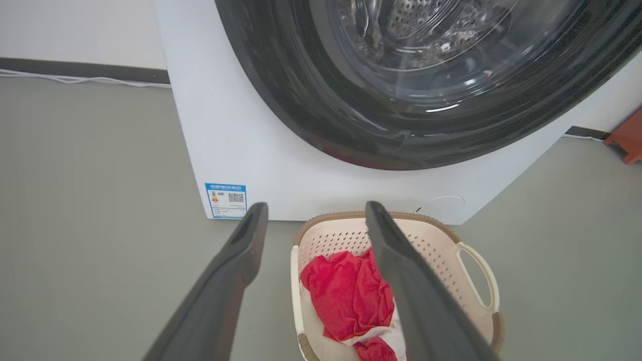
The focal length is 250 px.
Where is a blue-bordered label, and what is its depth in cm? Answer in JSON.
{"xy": [225, 200], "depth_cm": 45.3}
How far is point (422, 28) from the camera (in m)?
0.292
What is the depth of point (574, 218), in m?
0.795
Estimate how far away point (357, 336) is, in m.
0.386
